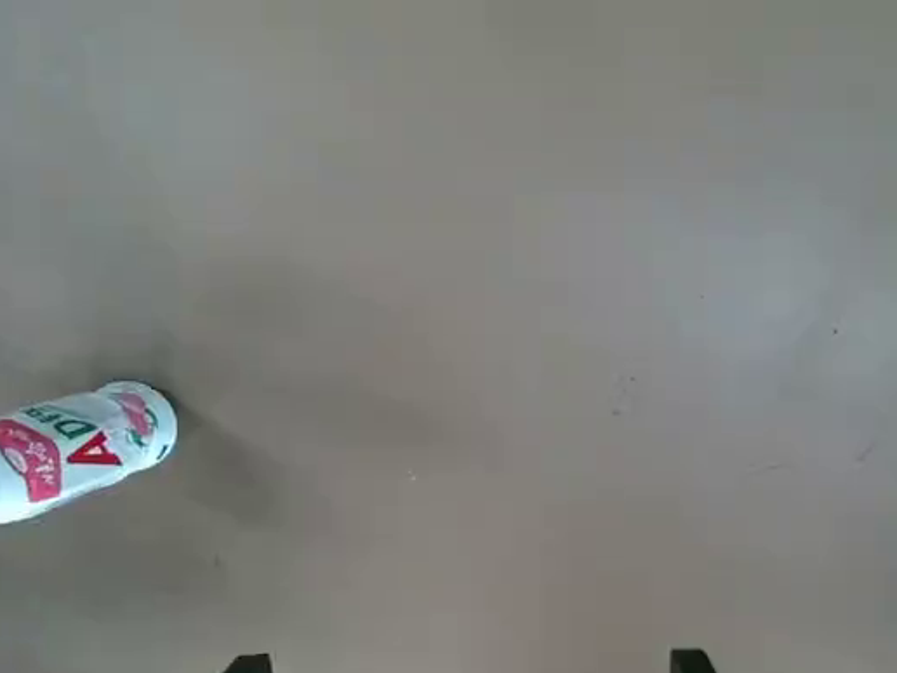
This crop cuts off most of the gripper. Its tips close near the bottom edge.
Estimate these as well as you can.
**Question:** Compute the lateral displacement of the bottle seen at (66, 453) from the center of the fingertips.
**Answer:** left by 9.9 inches

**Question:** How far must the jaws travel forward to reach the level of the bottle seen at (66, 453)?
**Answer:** about 9.1 inches

